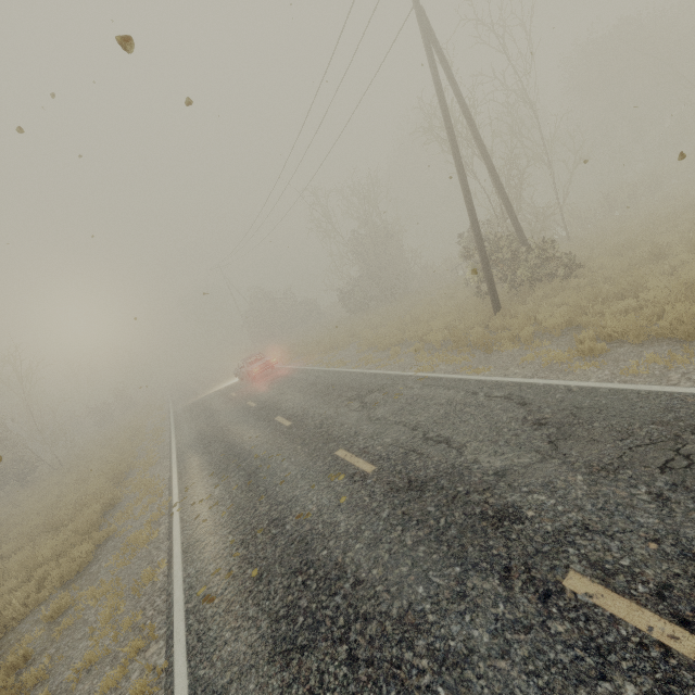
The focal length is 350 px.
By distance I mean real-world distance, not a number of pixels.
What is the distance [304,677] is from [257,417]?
400 inches

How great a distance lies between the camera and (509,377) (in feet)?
25.3

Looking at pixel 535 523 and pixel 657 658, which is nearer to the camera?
pixel 657 658

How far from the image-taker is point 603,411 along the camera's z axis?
17.2 ft

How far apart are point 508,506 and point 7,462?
2956 cm

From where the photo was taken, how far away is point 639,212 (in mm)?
18219

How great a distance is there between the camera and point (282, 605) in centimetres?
443

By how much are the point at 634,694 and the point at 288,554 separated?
4.15 m

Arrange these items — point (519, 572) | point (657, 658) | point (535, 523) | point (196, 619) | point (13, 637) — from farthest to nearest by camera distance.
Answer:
point (13, 637) > point (196, 619) > point (535, 523) > point (519, 572) > point (657, 658)

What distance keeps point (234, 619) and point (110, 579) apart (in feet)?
15.5

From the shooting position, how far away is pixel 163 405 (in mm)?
32469

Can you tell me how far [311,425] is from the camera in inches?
390

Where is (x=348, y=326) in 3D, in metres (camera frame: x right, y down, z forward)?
(0.04, -1.55, 25.39)

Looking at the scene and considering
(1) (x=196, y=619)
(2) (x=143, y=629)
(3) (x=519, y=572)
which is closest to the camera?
(3) (x=519, y=572)

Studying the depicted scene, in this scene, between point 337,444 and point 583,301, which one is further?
point 583,301

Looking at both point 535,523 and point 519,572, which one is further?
point 535,523

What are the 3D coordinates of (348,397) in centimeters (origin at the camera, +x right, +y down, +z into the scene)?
(2, 157, 1081)

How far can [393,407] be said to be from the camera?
860 centimetres

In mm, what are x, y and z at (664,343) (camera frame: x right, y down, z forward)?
(5982, -72, 6566)

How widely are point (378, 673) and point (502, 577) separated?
1475 millimetres

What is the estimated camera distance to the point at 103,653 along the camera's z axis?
5312 mm

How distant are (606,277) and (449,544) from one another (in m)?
11.3

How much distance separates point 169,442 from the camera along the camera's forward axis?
1677 cm
